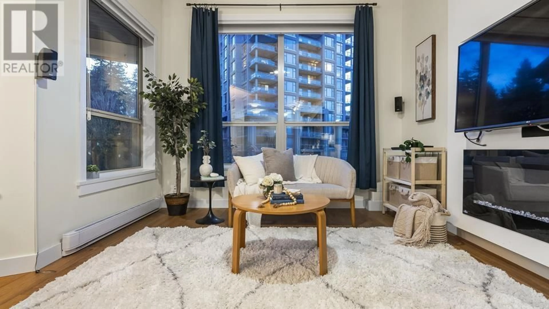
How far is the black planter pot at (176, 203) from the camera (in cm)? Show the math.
Endpoints: (164, 197), (189, 197)
True size ≈ 31.9 cm
Size in pixels = 189 - 164 = 25 px
Focal length ≈ 250 px
Distance from the camera = focal length · true size / size in pixels = 250 · 31.9 / 25 = 319.0 cm
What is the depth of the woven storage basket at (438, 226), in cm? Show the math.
Endpoints: (439, 212), (438, 243)
True size ≈ 27.1 cm
Size in pixels = √((439 - 438)² + (243 - 212)²) = 31 px
Distance from the camera = focal length · true size / size in pixels = 250 · 27.1 / 31 = 218.5 cm
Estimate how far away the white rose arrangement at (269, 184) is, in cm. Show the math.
Endpoints: (262, 193), (282, 176)
True size ≈ 20.3 cm
Size in pixels = √((282 - 262)² + (193 - 176)²) = 26 px
Distance from the camera = focal length · true size / size in pixels = 250 · 20.3 / 26 = 195.2 cm
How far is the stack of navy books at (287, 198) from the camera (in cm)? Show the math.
Endpoints: (271, 199), (303, 198)
True size ≈ 23.2 cm
Size in pixels = √((303 - 271)² + (199 - 198)²) = 32 px
Distance from the camera = focal length · true size / size in pixels = 250 · 23.2 / 32 = 181.2 cm
